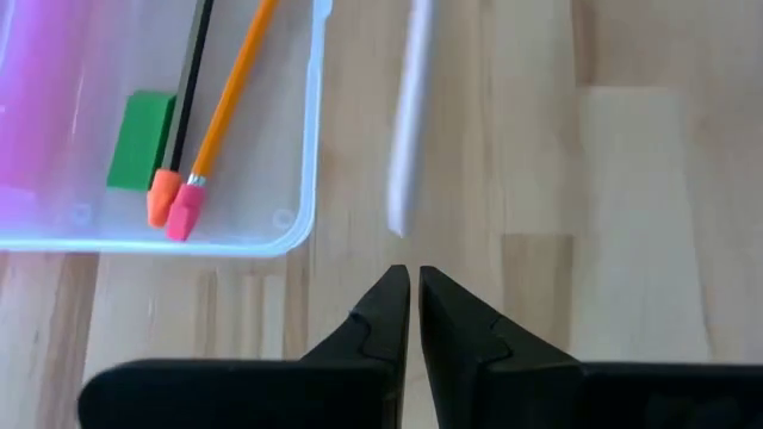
- Looking at this picture, how long is the green eraser? Round it. Spell it out.
- two inches
- What distance is the orange pencil from the camera at? Round it. Spell it out.
- seven inches
- What's the camera's distance to the green eraser? Round it. Spell it out.
- seven inches
